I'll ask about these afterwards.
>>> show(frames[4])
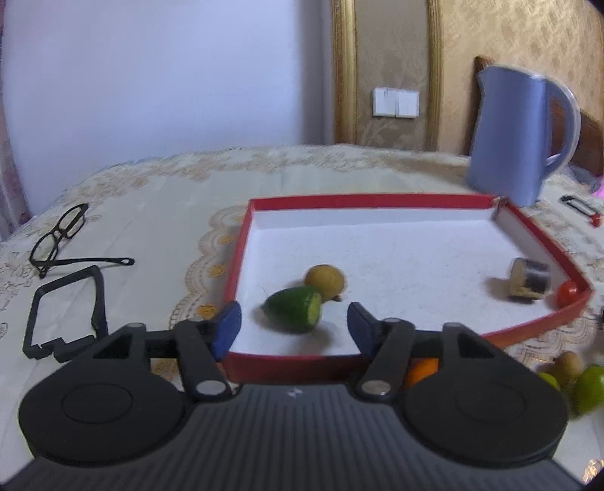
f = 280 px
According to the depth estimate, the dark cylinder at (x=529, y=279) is 170 millimetres from the camera.
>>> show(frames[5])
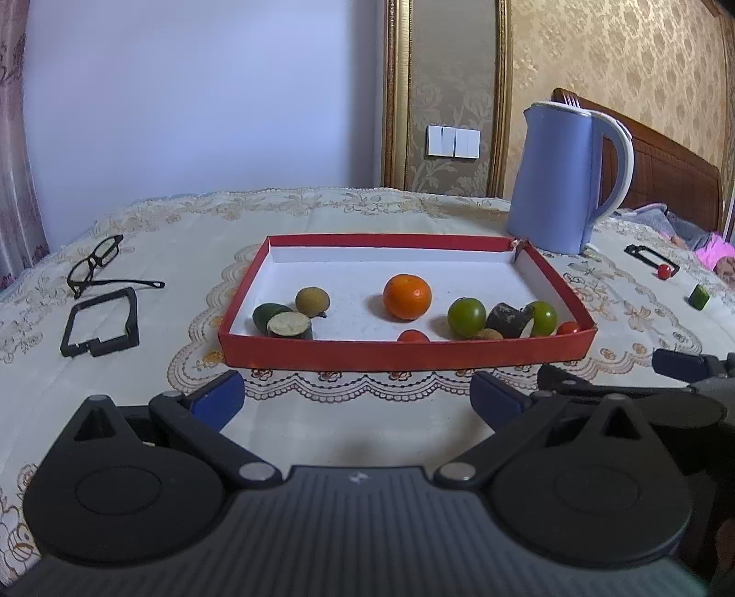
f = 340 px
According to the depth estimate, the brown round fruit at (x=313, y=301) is 294 millimetres from the camera.
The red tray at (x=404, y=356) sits 240 millimetres from the camera.
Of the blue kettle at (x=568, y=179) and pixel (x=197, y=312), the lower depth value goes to pixel (x=197, y=312).
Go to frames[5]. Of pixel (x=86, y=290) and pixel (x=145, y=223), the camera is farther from pixel (x=145, y=223).
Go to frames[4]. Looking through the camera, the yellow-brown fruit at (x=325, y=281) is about 190 millimetres away.
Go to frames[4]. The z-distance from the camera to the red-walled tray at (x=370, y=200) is 288 millimetres.
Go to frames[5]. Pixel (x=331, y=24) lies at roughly 761 millimetres from the camera.
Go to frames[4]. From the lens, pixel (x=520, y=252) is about 241 millimetres away.
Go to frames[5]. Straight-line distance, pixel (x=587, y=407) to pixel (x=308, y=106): 993 millimetres.
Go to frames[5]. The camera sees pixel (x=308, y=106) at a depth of 874 millimetres.
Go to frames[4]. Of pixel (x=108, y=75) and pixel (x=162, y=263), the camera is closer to pixel (x=162, y=263).
